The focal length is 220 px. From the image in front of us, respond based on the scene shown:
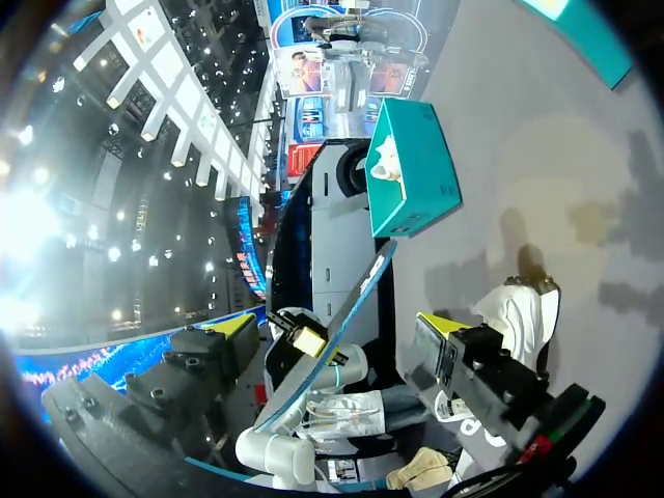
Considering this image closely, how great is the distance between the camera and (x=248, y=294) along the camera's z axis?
6.101m

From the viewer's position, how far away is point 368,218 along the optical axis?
285.4cm

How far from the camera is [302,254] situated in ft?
9.274

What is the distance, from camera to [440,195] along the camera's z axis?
42.8cm

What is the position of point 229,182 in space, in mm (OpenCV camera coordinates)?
(-3424, -1826, 6315)

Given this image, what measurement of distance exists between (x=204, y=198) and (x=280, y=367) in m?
6.795

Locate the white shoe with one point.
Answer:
(525, 306)

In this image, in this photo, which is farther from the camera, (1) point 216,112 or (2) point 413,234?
(1) point 216,112

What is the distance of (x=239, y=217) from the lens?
239.36 inches

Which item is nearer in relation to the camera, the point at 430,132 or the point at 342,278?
the point at 430,132

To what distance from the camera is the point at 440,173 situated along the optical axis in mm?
437

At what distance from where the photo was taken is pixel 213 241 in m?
5.925

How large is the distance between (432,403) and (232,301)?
6.555m

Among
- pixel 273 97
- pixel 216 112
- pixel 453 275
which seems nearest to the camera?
pixel 453 275

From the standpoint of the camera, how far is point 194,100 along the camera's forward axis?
175.34 inches

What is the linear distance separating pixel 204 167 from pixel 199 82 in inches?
110.26

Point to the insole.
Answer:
(358,294)

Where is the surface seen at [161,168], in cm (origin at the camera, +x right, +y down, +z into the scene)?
(-452.3, -181.7, 412.9)

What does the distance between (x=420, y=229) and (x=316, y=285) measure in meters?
2.137
